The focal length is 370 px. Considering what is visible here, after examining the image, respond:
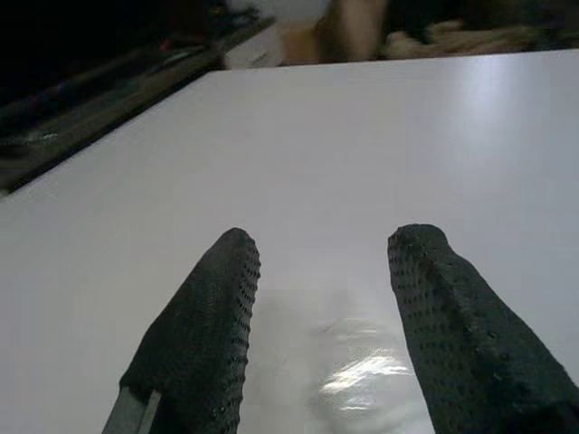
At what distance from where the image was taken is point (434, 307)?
0.07 m

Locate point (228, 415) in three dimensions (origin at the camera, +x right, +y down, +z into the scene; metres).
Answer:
(-0.012, 0.037, 0.068)

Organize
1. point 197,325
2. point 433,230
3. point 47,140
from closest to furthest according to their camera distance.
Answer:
point 197,325 → point 433,230 → point 47,140

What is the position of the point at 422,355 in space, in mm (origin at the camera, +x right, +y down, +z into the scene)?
(27, 29, 77)

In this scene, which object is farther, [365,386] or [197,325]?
[365,386]

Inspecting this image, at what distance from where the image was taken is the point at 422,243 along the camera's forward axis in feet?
0.28

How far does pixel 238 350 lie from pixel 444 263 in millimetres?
44

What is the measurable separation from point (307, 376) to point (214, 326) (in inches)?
5.53

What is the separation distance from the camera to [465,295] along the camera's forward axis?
0.07 m

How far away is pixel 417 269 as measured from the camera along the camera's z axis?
0.08 metres

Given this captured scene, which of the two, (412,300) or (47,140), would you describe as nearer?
(412,300)

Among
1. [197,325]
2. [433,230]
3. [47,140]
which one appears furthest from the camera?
[47,140]

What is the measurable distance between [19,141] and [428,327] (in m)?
1.10

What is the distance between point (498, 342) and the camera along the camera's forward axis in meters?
0.06

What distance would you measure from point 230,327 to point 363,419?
0.13 meters

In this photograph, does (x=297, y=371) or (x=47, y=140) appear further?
(x=47, y=140)

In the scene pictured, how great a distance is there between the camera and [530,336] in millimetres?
62

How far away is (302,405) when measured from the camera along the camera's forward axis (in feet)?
0.58

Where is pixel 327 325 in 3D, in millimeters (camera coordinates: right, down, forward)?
(19, 62, 208)

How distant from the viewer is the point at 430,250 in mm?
80

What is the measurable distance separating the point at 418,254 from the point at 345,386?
4.83 inches

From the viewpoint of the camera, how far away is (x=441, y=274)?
0.07m

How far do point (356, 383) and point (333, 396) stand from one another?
0.01 metres
